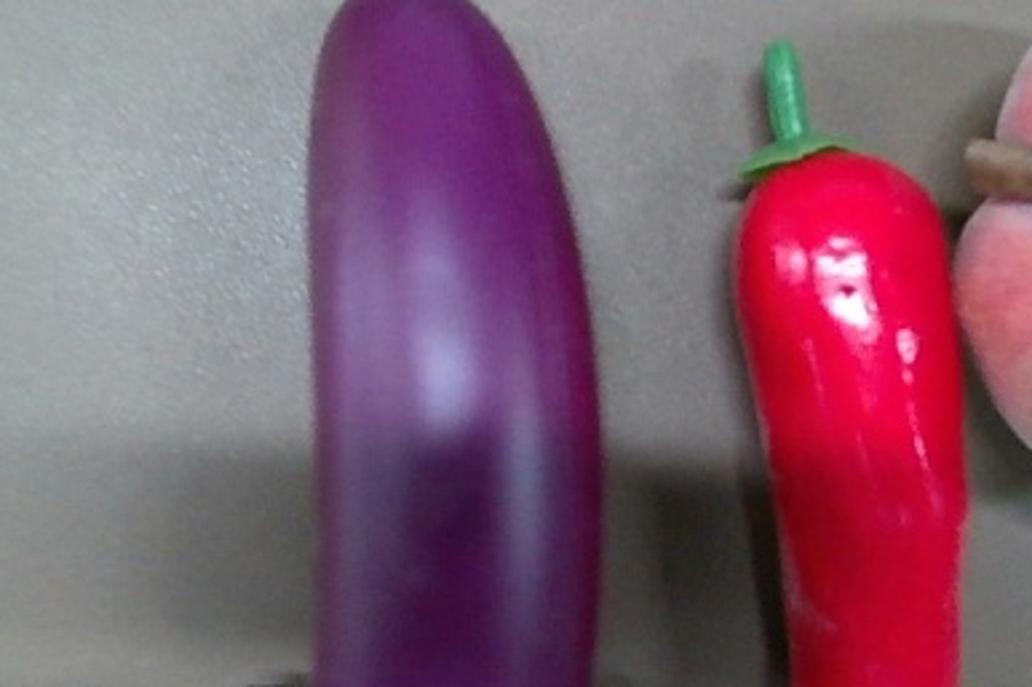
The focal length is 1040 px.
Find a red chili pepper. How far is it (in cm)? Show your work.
Position in the image: (846, 314)
Edges: (768, 460), (963, 447)
Size in pixels = √((963 − 768)² + (460 − 447)²) = 195 px
Real size ≈ 2.8 cm
Distance from the camera = focal length × real size / size in pixels = 1040 × 2.8 / 195 = 14.9 cm
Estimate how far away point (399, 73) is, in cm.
12.7
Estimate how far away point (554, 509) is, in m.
0.122
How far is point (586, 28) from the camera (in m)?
0.169
